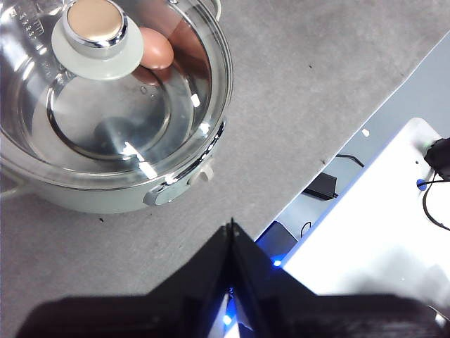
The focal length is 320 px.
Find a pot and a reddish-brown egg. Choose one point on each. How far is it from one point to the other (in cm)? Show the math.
Pot: pixel (106, 189), depth ≈ 26.5 cm
Reddish-brown egg: pixel (154, 48), depth ≈ 36.8 cm
Offset in the image plane ≈ 15.6 cm
Depth offset = 36.8 - 26.5 = 10.3 cm
Distance = sqrt(offset in the image plane^2 + depth offset^2) = sqrt(15.6^2 + 10.3^2) = 18.7 cm
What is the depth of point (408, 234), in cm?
48.9
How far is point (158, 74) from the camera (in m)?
0.40
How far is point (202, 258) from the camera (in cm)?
9.8
